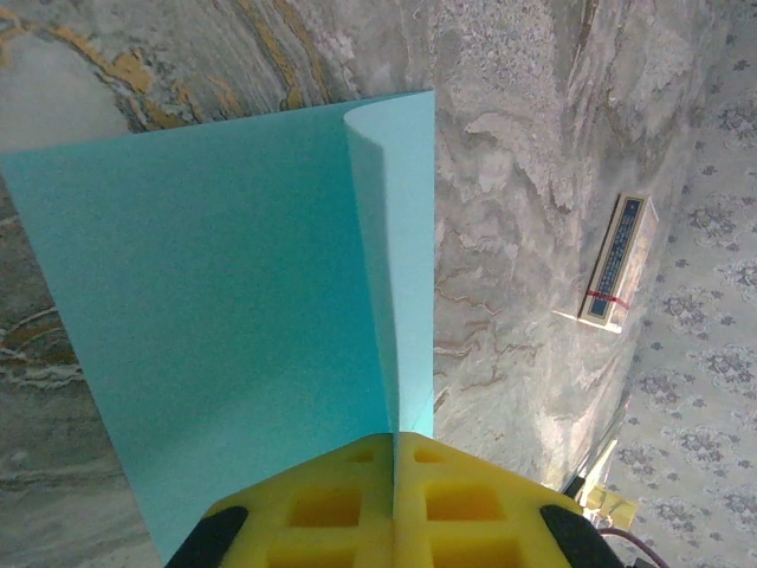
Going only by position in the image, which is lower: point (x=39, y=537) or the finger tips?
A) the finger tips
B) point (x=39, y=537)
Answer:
B
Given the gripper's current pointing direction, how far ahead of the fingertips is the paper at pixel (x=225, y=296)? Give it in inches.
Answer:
0.4 inches
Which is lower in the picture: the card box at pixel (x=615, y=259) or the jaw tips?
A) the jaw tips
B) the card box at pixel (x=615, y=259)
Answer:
A
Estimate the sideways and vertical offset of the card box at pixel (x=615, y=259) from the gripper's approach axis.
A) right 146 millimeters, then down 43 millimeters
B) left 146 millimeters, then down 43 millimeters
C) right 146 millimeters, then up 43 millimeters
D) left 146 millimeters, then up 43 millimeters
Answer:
A
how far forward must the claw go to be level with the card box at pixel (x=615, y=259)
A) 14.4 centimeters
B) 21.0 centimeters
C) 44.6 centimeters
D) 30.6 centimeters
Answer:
B
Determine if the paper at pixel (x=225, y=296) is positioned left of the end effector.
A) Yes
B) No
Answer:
A
